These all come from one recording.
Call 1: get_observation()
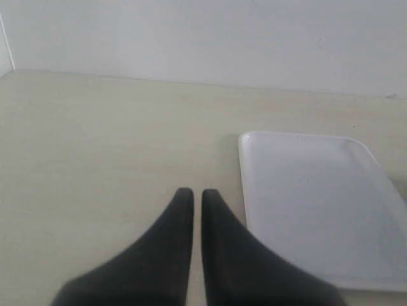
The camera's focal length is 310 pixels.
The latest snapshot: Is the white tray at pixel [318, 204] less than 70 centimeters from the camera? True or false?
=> true
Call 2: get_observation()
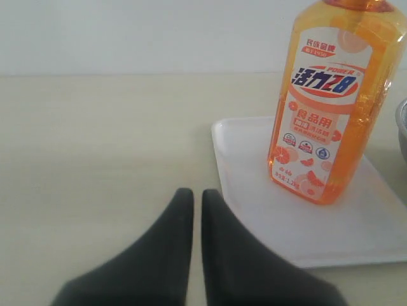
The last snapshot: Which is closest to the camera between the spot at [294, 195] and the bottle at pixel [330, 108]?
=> bottle at pixel [330, 108]
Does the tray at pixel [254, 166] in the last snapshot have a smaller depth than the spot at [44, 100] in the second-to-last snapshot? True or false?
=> true
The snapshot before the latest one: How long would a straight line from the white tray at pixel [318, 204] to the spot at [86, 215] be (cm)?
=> 26.3
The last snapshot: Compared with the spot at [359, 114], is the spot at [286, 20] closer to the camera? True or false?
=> false
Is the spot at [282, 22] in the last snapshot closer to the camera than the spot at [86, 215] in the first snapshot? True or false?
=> false
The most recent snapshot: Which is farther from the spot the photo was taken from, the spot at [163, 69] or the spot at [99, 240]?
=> spot at [163, 69]
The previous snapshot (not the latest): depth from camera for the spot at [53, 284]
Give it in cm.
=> 27.4
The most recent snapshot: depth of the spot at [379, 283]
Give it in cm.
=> 27.2
